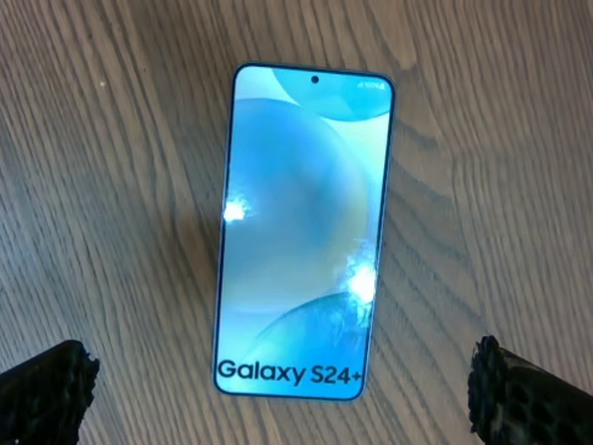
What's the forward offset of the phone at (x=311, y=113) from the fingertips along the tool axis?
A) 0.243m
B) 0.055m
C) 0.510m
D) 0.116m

D

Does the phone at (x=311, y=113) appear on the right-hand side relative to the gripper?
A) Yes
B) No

A

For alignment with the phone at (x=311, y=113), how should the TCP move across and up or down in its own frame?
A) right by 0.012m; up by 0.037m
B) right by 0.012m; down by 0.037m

A

